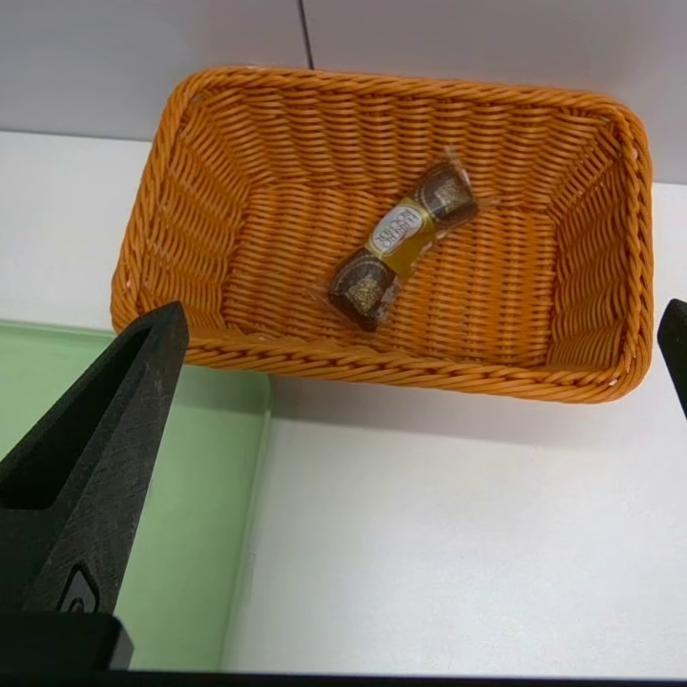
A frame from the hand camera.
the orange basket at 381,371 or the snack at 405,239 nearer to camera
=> The orange basket.
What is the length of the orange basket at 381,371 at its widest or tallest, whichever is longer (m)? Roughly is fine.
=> 0.30 metres.
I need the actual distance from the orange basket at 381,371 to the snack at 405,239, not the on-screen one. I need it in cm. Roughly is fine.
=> 11 centimetres.
